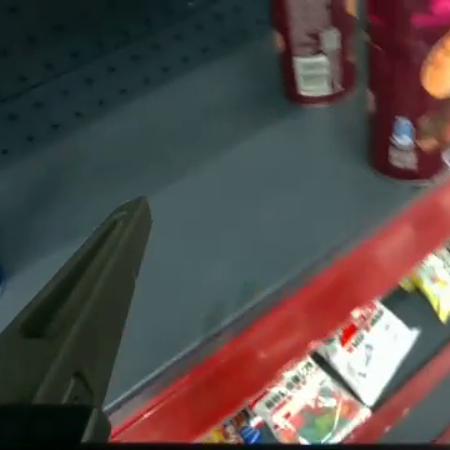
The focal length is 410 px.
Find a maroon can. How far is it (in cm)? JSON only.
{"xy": [313, 23], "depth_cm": 29.1}
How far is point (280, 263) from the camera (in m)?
0.253
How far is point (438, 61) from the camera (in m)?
0.202
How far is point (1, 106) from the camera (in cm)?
36.5
